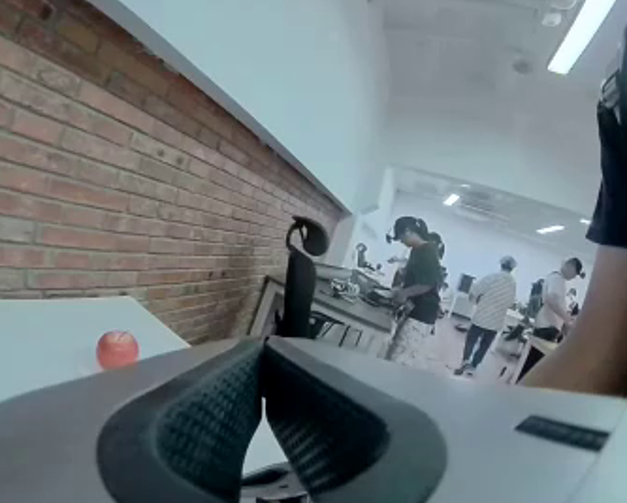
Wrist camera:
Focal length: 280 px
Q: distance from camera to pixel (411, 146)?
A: 3002 millimetres from the camera.
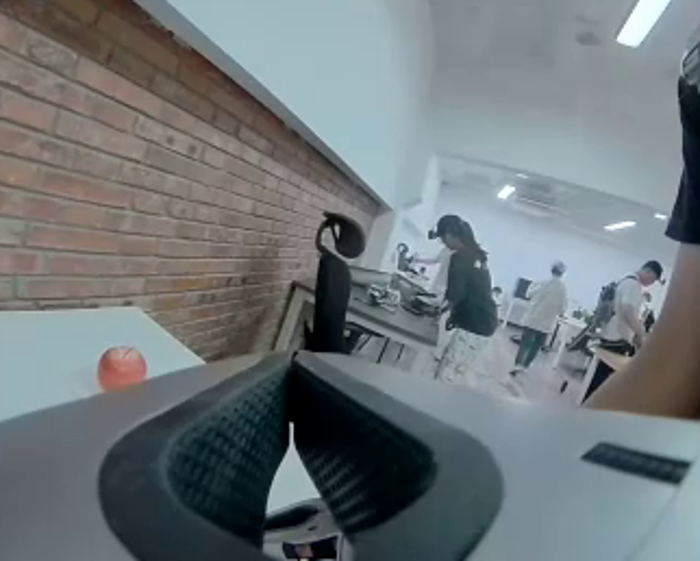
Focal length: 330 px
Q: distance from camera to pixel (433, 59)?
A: 2709 millimetres from the camera.
